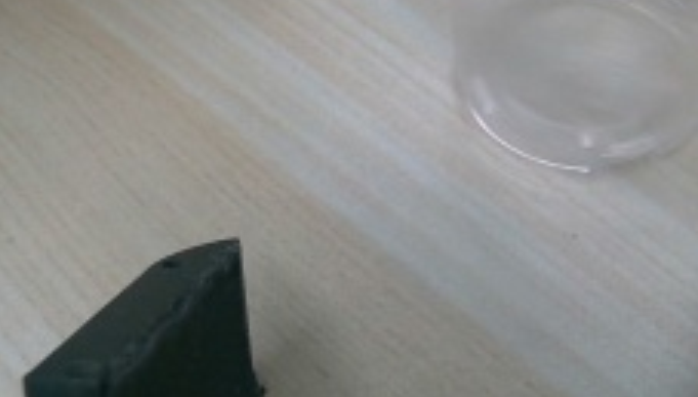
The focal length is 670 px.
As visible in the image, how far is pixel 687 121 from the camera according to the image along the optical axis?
0.368 ft

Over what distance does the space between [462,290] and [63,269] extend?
6.7 cm

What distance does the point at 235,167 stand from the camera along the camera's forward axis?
12.5cm

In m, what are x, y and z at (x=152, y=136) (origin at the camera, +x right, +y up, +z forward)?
(-0.036, 0.011, 0.132)

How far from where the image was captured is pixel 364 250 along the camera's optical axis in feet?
0.366

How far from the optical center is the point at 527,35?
11.2cm

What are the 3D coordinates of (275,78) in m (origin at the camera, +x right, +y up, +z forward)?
(-0.014, 0.023, 0.135)

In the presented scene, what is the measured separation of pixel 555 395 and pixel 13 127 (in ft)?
0.364

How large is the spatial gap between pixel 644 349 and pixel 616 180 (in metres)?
0.031

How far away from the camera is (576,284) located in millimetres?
102

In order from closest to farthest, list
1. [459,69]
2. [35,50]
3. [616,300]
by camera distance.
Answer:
[616,300], [459,69], [35,50]

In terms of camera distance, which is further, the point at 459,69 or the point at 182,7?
the point at 182,7

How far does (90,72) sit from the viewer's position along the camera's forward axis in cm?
14.3

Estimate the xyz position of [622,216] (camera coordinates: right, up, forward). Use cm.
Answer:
(4.6, -0.3, 10.7)

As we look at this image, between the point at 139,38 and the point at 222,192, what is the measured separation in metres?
0.045

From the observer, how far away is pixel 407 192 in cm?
11.6

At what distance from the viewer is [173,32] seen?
146 mm

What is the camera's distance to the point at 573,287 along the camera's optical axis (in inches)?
4.01

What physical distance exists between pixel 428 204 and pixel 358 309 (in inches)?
0.87

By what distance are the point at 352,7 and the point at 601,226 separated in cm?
7.0

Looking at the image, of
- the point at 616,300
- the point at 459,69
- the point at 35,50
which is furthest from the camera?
the point at 35,50

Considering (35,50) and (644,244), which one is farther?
(35,50)
